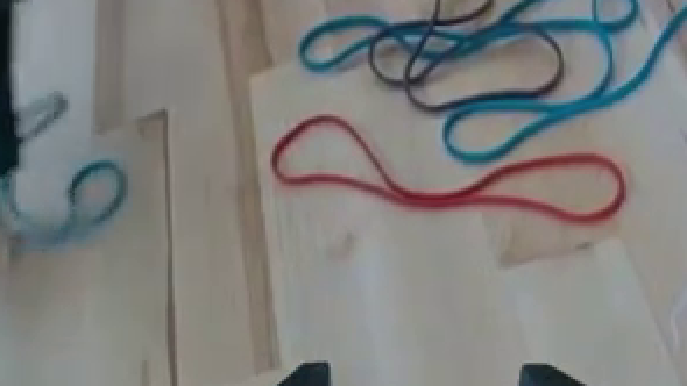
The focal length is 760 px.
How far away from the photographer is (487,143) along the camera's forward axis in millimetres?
303

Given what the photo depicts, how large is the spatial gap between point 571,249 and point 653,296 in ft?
0.106

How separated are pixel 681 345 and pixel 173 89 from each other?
0.263 metres

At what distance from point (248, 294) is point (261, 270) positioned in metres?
0.011

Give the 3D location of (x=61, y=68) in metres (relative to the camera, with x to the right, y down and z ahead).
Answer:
(-0.155, -0.067, 0.425)

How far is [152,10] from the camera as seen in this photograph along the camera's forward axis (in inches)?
16.76

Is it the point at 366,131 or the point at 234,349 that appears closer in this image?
the point at 234,349

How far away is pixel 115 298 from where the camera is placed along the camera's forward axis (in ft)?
1.059

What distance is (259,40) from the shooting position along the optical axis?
15.03 inches

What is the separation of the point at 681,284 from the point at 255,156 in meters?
0.185

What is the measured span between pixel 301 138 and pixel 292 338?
0.096 metres

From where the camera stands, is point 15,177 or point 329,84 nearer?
point 329,84

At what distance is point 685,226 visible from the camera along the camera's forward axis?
0.256 meters

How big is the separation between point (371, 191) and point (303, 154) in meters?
0.040

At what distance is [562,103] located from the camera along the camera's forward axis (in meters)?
0.301

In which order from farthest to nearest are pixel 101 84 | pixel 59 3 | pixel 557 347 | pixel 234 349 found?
pixel 59 3 → pixel 101 84 → pixel 234 349 → pixel 557 347

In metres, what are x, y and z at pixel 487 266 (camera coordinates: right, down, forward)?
(0.053, 0.027, 0.273)

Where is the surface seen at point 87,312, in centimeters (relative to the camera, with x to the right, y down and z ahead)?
(-11.1, 5.2, 32.4)

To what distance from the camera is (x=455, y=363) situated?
0.840 feet

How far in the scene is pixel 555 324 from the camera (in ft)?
0.826

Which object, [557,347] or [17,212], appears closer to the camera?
[557,347]

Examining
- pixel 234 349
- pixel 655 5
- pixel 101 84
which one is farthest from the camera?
pixel 101 84

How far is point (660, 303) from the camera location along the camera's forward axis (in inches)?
9.61
